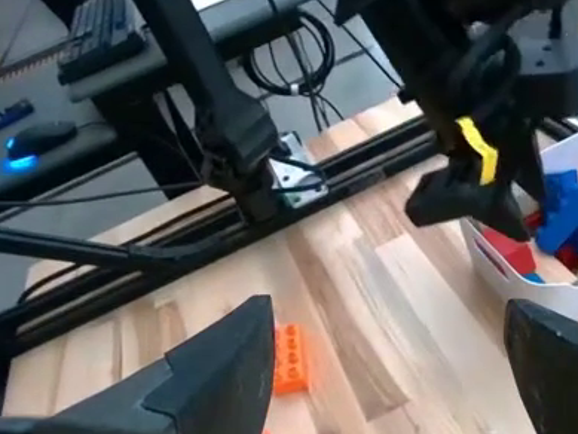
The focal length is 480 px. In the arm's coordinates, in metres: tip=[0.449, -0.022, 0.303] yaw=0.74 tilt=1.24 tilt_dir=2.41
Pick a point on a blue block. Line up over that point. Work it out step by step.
Blue block: at (565, 219)
Where the gripper would land: below the image
Error right in the image ≈ 0.122 m
Error up in the image ≈ 0.266 m
Image right, in the arm's axes = (cos(yaw), sin(yaw)) = (cos(0.74), sin(0.74)) = (0.738, 0.674)
Image up, in the arm's axes = (-sin(yaw), cos(yaw)) = (-0.674, 0.738)
Move = error right × image right + error up × image up = 0.122 × (0.738, 0.674) + 0.266 × (-0.674, 0.738) = (-0.089, 0.279) m
Target = tip + move = (0.449, -0.022) + (-0.089, 0.279) = (0.360, 0.257) m
Length of the move = √((-0.089)² + 0.279²) = 0.293 m
Lined up to begin with (within 0.02 m)? 0.293 ≥ 0.02, so no
